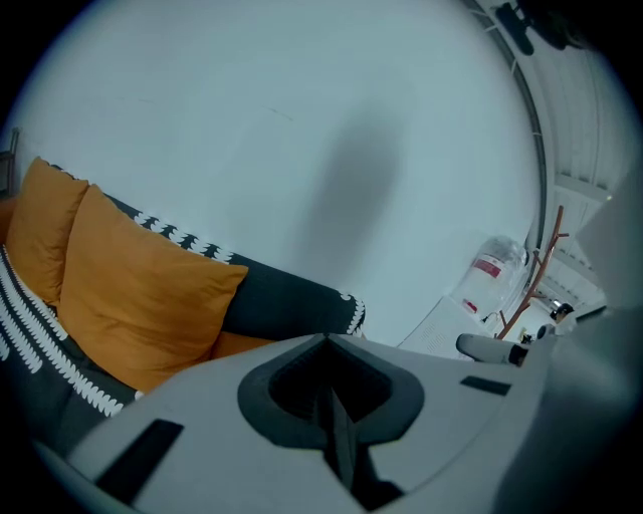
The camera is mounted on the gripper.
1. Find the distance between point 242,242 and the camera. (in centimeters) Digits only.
38.0
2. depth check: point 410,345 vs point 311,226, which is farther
point 410,345
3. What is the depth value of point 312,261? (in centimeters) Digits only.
45.6
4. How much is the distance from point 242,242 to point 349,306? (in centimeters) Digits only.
39.0
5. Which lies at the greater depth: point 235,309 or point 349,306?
point 349,306
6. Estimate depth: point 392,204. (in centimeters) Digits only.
43.6
